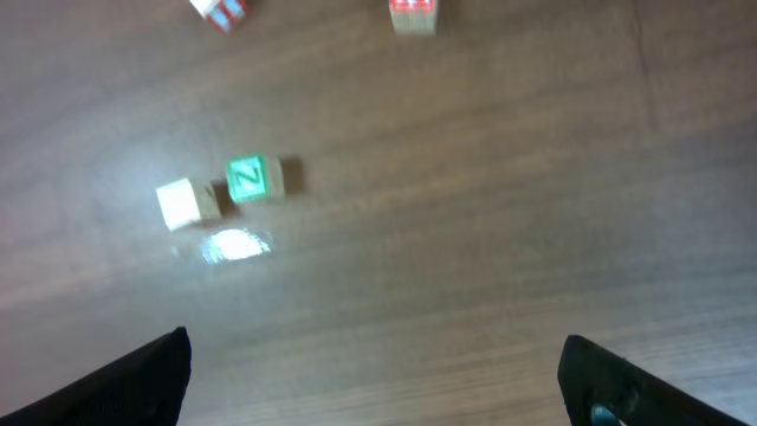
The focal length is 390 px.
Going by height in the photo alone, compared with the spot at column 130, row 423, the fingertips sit higher.
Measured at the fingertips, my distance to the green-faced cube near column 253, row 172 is 20.9 cm.
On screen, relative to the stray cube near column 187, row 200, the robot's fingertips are lower.
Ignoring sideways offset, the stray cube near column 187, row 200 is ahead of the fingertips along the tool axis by 18.8 cm.
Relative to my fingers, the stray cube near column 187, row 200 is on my left.
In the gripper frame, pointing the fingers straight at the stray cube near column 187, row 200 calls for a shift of 14.0 cm to the left and 3.9 cm down.
